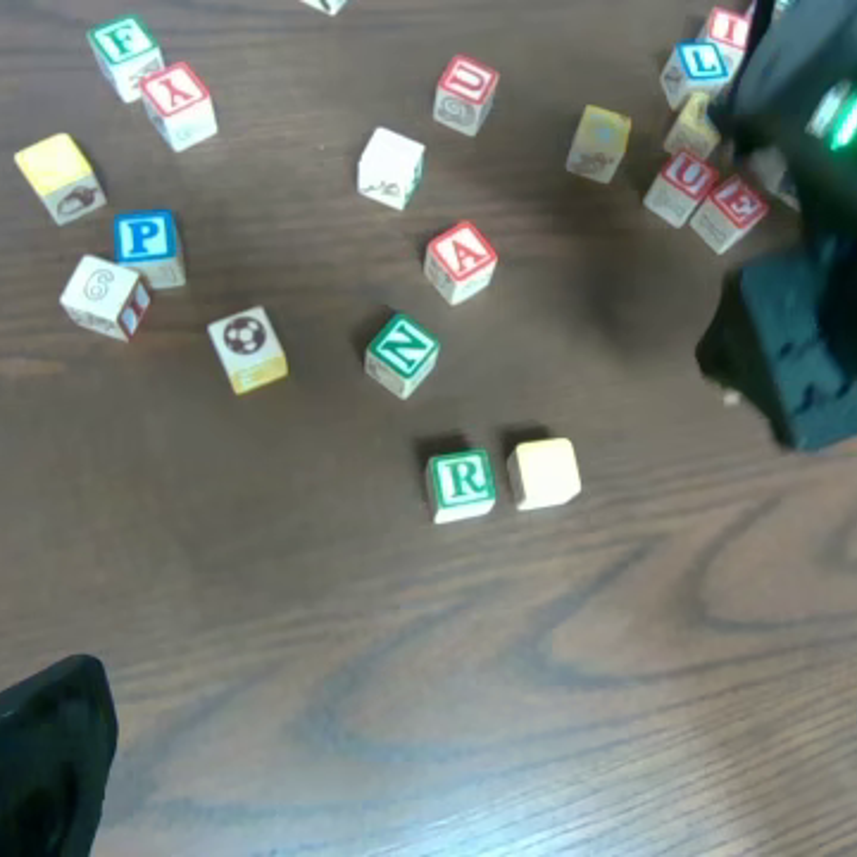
Query: To reach the blue-numbered wooden cube near column 146, row 227, which way would the pale yellow-faced cube near column 541, row 463 need to slide across the image, right or left?
Result: Left
Query: which way does the pale yellow-faced cube near column 541, row 463 move in the image to get to the blue-numbered wooden cube near column 146, row 227, up or down?
Result: Up
